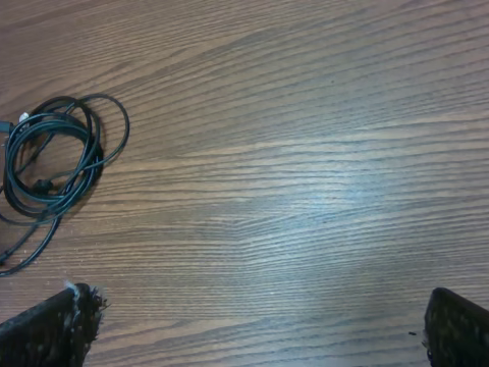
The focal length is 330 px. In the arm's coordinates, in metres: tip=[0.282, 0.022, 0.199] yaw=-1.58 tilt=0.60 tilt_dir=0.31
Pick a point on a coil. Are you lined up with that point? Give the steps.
Coil: pixel (47, 164)
Spot straight below the gripper: (316, 253)
Gap right in the image ≈ -0.312 m
Gap up in the image ≈ 0.094 m
Image right, in the arm's axes = (cos(yaw), sin(yaw)) = (cos(-1.58), sin(-1.58)) = (-0.009, -1.000)
Image up, in the arm's axes = (-sin(yaw), cos(yaw)) = (1.000, -0.009)
Move = gap right × image right + gap up × image up = -0.312 × (-0.009, -1.000) + 0.094 × (1.000, -0.009) = (0.097, 0.311) m
Goal = tip + move = (0.282, 0.022) + (0.097, 0.311) = (0.379, 0.333) m
Distance to move = √(0.097² + 0.311²) = 0.326 m
Lined up (within 0.02 m)? 0.326 ≥ 0.02, so no
